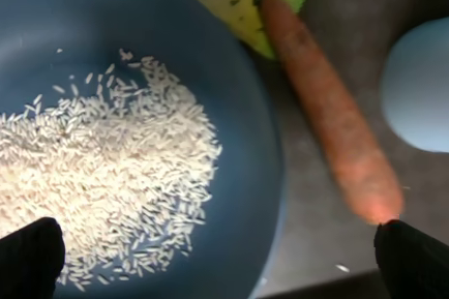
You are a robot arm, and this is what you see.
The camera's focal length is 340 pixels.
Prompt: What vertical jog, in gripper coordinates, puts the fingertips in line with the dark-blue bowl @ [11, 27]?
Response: 41 mm up

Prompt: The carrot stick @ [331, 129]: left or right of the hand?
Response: right

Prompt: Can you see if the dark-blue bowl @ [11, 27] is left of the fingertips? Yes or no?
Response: yes

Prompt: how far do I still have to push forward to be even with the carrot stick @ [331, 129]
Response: roughly 77 mm

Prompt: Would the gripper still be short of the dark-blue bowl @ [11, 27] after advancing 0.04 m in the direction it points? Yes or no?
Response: yes

